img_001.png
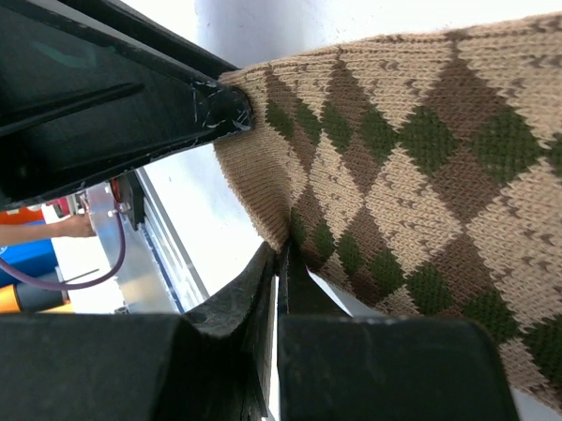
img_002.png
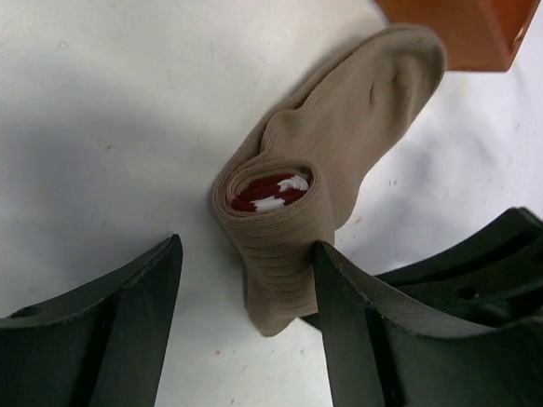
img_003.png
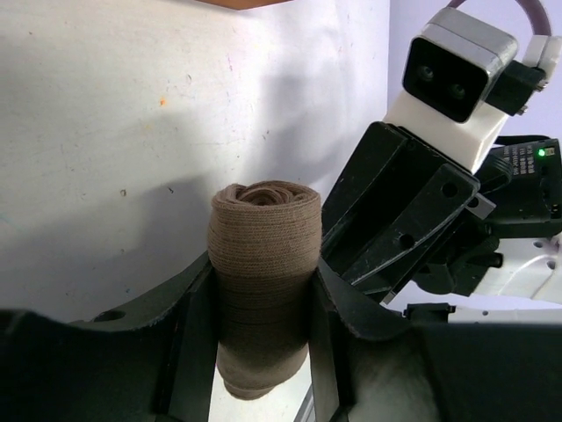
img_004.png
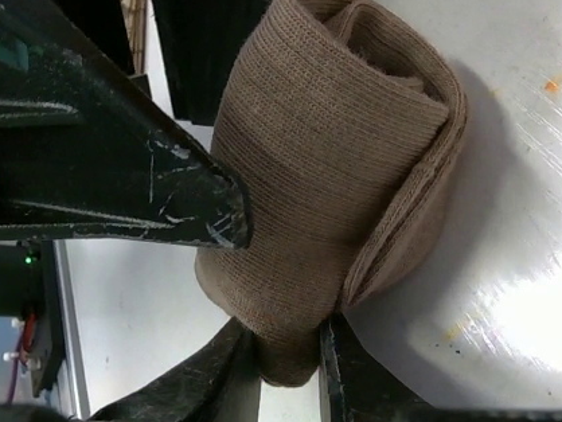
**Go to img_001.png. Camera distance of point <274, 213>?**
The distance between the lens and point <274, 213> is 134 millimetres.

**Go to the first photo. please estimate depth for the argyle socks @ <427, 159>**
From the look of it, the argyle socks @ <427, 159> are 79 millimetres from the camera.

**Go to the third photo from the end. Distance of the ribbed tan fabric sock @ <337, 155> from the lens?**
Looking through the camera, the ribbed tan fabric sock @ <337, 155> is about 193 millimetres away.

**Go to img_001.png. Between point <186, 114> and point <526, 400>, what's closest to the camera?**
Measured from the camera, the closer of point <186, 114> and point <526, 400> is point <526, 400>.

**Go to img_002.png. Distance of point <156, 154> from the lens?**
Seen from the camera, point <156, 154> lies at a depth of 135 millimetres.

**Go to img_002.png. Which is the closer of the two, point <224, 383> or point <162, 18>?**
Point <224, 383> and point <162, 18> differ in depth, and the closer of them is point <162, 18>.

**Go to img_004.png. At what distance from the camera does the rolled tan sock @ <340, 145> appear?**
The distance from the camera to the rolled tan sock @ <340, 145> is 102 millimetres.

